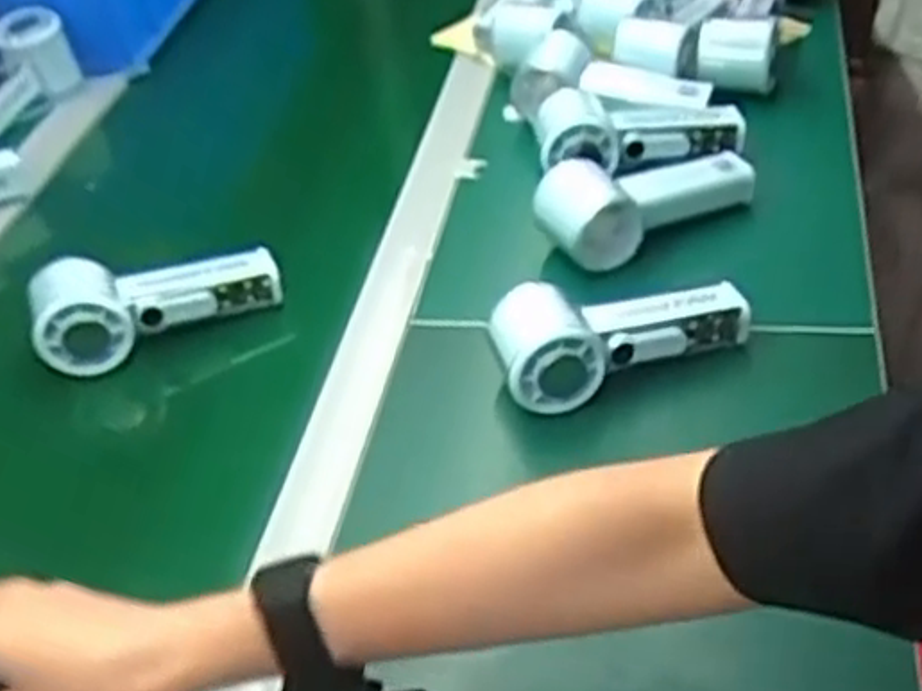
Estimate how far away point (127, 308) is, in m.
0.721
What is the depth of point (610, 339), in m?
0.636
